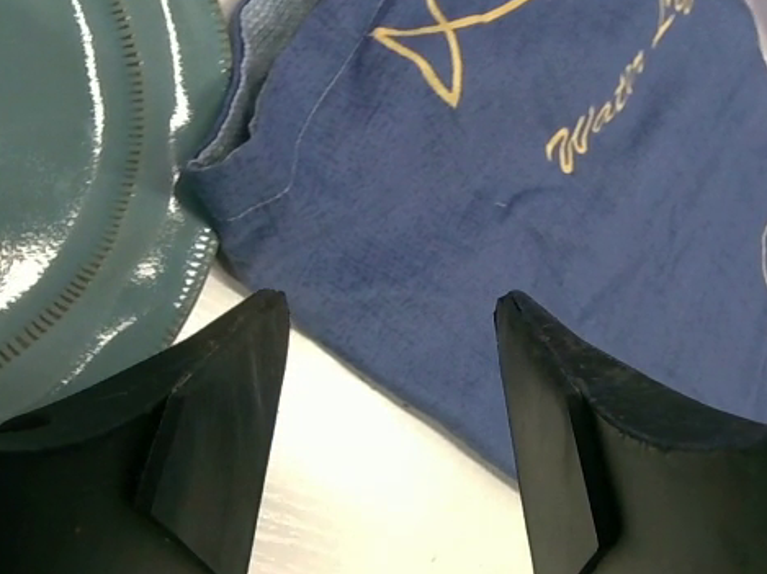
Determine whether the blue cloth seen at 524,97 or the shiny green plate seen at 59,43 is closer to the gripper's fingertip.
the shiny green plate
